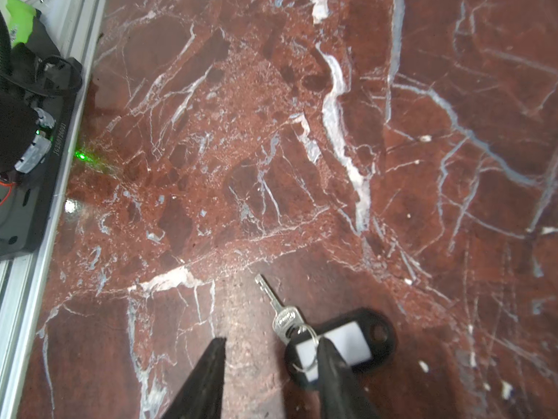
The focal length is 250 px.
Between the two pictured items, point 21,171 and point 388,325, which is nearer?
point 388,325

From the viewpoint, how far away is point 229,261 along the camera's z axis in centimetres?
14.0

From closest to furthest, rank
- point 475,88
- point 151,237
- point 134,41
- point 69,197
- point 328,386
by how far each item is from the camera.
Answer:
point 328,386 < point 475,88 < point 151,237 < point 69,197 < point 134,41

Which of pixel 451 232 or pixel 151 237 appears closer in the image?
pixel 451 232

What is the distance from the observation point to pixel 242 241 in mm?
142

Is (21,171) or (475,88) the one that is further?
(21,171)

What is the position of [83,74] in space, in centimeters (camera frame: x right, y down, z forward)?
(-21.2, -13.7, 25.6)

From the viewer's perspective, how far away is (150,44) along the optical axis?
9.25 inches

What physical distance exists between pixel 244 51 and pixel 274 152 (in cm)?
9.4

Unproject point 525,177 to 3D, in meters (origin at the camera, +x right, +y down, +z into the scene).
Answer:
(0.107, -0.013, 0.113)

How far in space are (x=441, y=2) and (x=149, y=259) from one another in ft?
0.77

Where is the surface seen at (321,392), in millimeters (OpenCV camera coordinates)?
(14, 60, 87)

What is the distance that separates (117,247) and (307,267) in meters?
0.14

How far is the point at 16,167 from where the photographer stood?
20.0 cm

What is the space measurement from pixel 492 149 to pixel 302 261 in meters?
0.10

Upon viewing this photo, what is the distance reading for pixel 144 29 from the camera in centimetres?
24.8

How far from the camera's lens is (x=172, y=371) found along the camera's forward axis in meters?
0.13

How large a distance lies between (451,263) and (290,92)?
129 mm

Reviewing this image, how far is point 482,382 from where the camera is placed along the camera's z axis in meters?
0.10

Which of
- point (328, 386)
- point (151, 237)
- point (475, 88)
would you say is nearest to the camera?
point (328, 386)

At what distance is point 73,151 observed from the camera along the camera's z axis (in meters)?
0.22

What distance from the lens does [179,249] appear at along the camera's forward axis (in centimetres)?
15.3

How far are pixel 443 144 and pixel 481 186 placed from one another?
0.082ft
